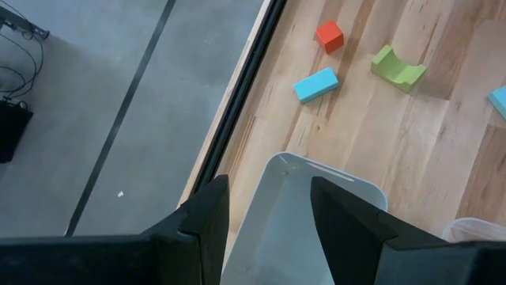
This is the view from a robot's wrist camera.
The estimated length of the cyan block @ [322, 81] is 0.06 metres.
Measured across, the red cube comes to 0.03 metres.
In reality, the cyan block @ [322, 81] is 0.03 metres wide.
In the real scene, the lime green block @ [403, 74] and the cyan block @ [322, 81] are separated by 0.11 metres, point to point.
